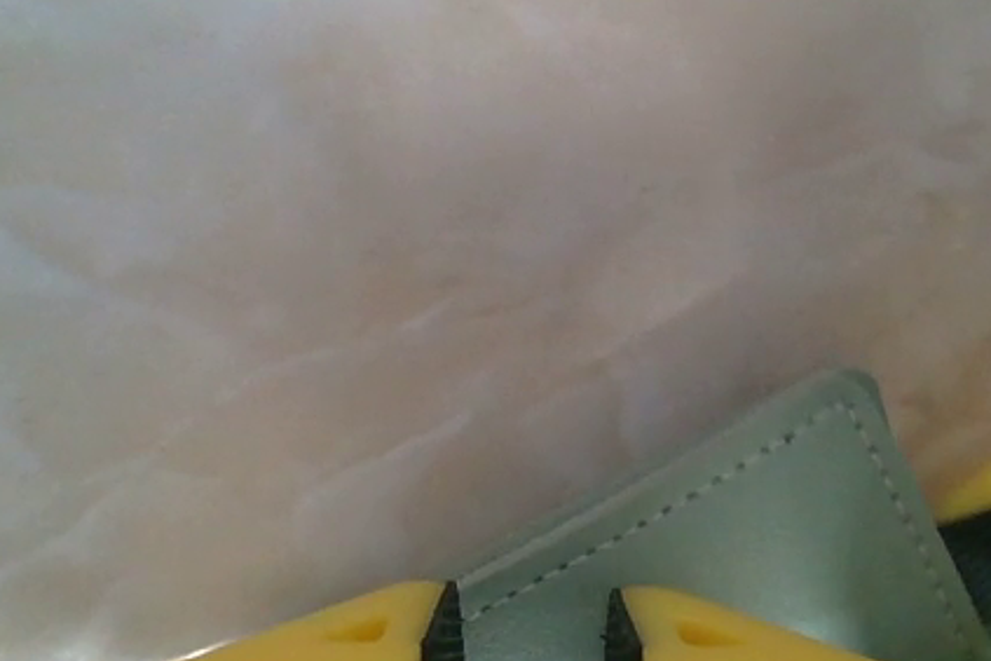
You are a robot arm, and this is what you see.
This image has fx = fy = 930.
I need to know whether the card holder at (776, 530) is less than 4 centimetres from the hand's fingertips. Yes or no?
Yes
